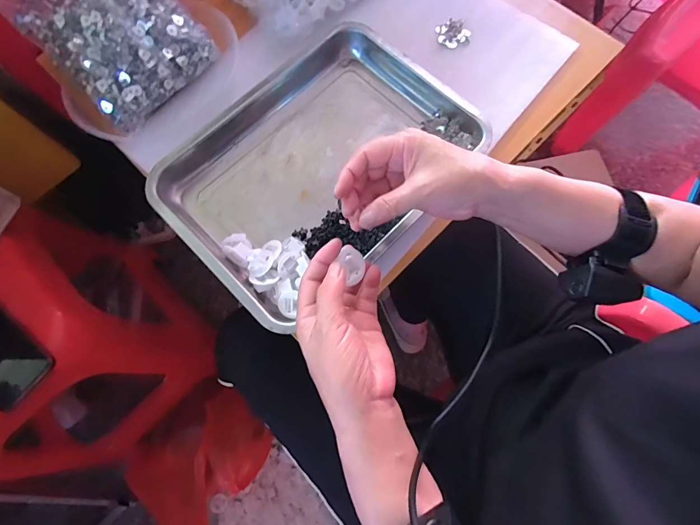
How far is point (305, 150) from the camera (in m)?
0.426
